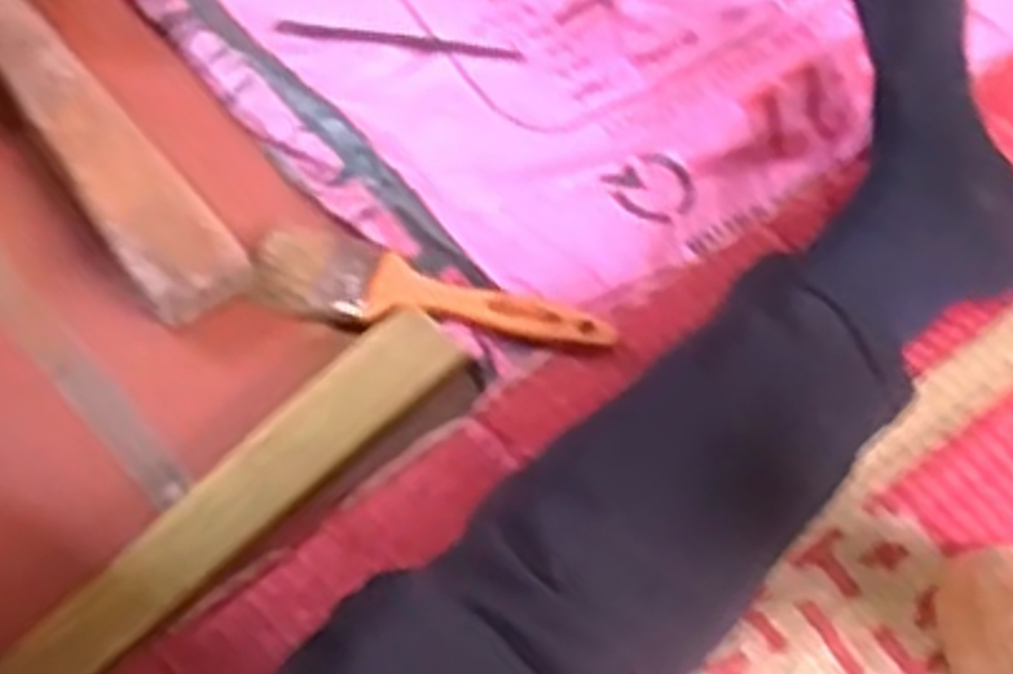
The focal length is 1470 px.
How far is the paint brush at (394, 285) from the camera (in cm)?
72.3
